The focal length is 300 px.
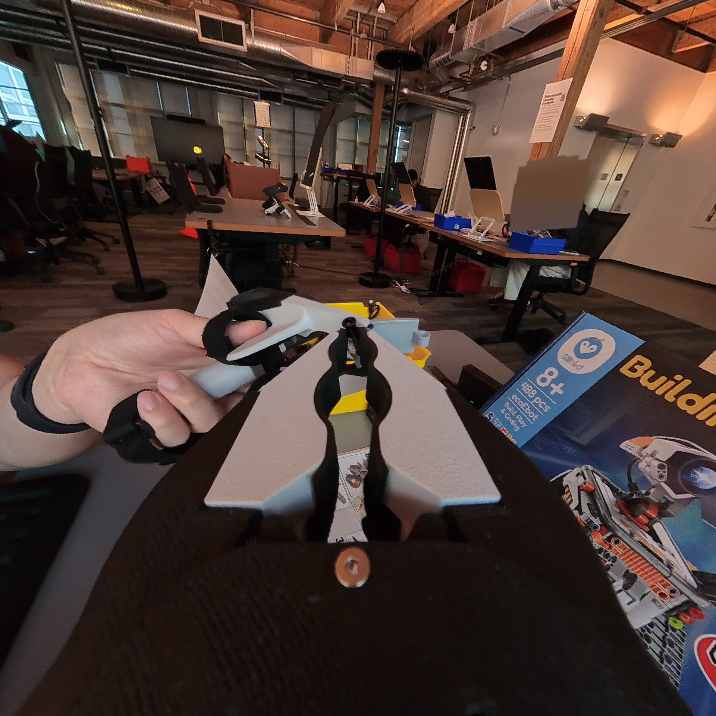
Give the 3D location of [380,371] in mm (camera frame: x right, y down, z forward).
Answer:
(8, 5, 104)

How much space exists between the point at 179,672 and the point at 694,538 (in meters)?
0.27

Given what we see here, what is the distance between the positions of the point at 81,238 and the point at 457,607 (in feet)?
17.03

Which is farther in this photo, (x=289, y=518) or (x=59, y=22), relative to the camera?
(x=59, y=22)

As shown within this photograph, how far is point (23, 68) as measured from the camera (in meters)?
4.82

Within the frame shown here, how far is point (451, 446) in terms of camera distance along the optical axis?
7.6cm

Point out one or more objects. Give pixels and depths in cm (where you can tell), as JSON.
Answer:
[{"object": "grey table", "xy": [457, 348], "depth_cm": 69.3}, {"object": "large blue building-kit box", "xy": [619, 445], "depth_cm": 22.5}, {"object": "small black pin", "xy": [349, 322]}]

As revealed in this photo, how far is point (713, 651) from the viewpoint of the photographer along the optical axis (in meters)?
0.16

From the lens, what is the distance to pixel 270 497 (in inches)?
2.55

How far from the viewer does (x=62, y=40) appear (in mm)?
4516

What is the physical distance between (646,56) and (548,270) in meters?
5.18

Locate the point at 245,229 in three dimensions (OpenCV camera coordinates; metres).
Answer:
(-0.537, -0.613, 1.430)

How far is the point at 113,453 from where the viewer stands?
36.0 centimetres

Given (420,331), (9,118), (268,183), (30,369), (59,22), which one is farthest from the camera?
(9,118)

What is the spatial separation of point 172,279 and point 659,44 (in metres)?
7.68

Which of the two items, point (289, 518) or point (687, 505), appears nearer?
point (289, 518)

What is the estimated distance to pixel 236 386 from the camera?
20.1 cm

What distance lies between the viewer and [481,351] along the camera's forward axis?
2.277 feet
